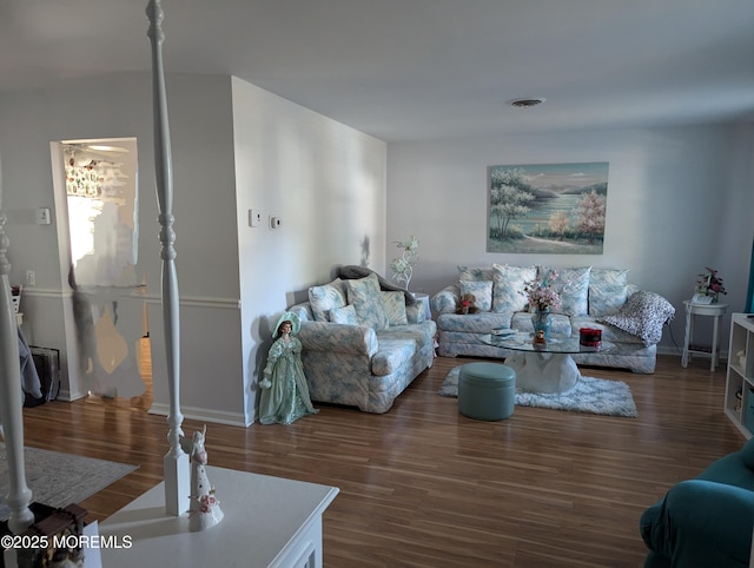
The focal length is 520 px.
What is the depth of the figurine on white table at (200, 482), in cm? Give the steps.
Endpoints: (196, 431), (207, 529)
Physical size ~ 25.1 cm
Apparent size = sqrt((207 - 196)**2 + (529 - 431)**2) = 99 px
Depth = focal length * physical size / apparent size = 520 * 25.1 / 99 = 131.8 cm
